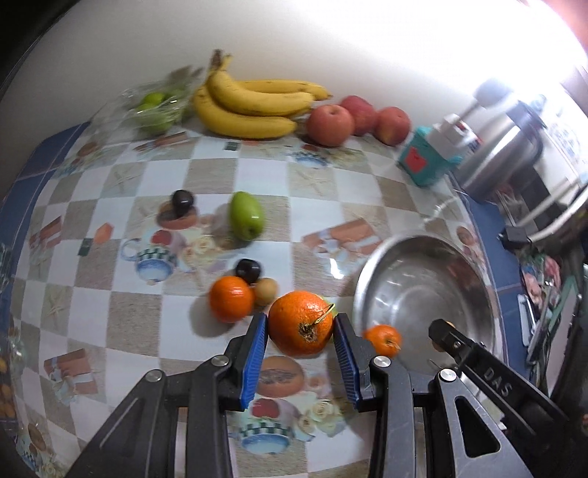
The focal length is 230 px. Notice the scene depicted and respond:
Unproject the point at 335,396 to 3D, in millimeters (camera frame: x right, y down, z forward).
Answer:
(36, 132, 186)

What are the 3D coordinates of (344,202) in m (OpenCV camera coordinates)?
(0.060, -0.073, 0.283)

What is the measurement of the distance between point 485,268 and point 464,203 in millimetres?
143

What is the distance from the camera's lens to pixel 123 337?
0.164m

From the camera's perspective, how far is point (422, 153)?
0.301 m

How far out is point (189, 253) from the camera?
0.708 ft

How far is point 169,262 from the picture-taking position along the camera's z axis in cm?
20.7

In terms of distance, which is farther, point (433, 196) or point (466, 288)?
point (433, 196)

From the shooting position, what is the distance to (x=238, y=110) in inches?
10.56

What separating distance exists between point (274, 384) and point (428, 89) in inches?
23.11

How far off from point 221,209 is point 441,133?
0.316 m

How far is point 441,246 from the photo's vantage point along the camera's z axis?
257 mm

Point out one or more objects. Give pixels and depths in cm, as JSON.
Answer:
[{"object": "yellow bananas", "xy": [254, 103], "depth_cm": 25.9}, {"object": "checkered tablecloth", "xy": [147, 331], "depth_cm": 17.4}, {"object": "dried stem", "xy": [320, 318], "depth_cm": 10.9}]

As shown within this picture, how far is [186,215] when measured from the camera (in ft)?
0.763

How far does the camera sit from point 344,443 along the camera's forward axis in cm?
16.5

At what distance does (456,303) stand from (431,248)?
3.59 inches

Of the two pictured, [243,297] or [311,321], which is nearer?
[311,321]

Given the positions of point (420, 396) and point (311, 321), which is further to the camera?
point (311, 321)
